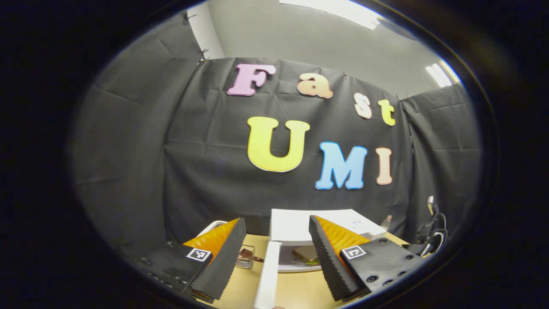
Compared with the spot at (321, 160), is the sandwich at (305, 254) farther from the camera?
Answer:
No.
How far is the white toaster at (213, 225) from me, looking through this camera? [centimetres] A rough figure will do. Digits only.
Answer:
48
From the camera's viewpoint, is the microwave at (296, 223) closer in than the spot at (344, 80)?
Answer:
Yes.
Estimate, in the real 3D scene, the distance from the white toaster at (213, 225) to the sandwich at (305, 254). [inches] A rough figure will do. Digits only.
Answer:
17
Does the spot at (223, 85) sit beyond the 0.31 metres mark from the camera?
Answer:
Yes.
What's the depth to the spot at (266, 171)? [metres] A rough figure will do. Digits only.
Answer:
0.73
